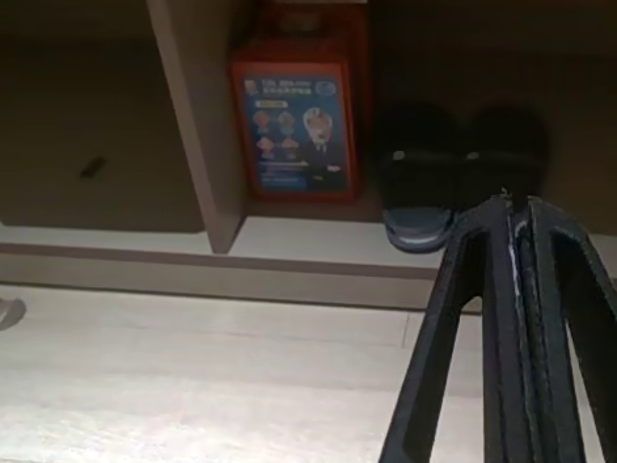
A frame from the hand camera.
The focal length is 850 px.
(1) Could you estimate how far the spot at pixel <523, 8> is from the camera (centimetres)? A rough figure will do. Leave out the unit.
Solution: 126
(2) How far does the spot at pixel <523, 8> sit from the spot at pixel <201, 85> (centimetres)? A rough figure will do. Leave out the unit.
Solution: 58
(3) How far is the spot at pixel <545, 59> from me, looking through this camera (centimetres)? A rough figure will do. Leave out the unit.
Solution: 127
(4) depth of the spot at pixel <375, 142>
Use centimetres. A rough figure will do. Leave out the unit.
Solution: 111
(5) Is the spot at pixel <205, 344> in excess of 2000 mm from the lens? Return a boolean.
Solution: false
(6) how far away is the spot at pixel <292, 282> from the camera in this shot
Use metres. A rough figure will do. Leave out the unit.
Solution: 1.03
